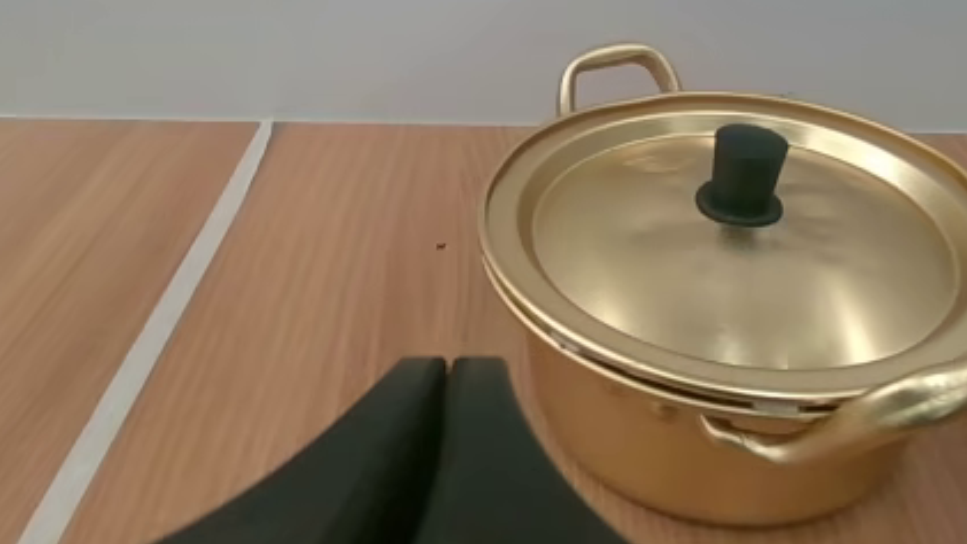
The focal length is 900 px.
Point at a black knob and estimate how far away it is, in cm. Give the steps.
Pixel: (738, 198)
Opposite edges: (737, 223), (747, 125)
Apparent span = sqrt((747 - 737)^2 + (223 - 125)^2) = 99 px
Real span: about 3.0 cm
Distance = focal length * real span / apparent span = 900 * 3.0 / 99 = 27.3 cm
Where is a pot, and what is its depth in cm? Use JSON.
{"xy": [763, 290], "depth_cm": 25.2}
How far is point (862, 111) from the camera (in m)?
0.492
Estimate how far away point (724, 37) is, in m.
0.470
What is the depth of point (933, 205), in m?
0.298
